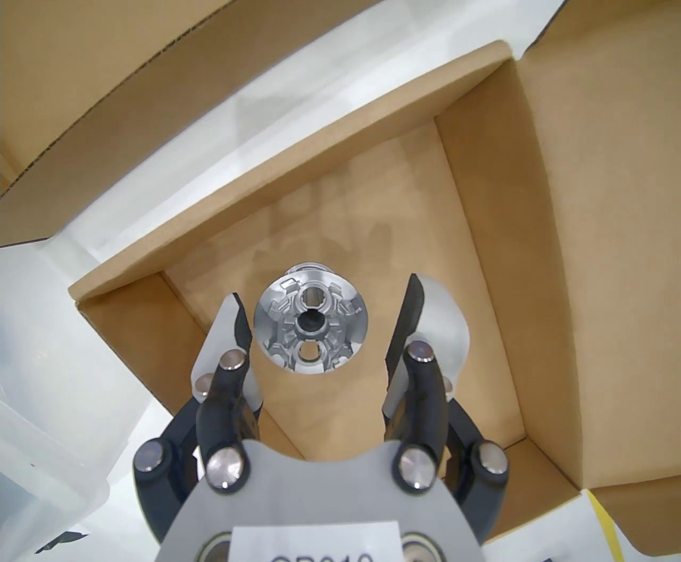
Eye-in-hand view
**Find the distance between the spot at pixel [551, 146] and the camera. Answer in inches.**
3.8 in

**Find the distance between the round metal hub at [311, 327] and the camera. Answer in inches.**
4.6 in

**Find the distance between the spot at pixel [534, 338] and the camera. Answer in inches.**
6.3 in

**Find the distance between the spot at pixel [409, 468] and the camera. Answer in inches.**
2.2 in

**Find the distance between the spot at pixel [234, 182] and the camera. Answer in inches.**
3.8 in

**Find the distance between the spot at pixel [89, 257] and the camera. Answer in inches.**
6.6 in

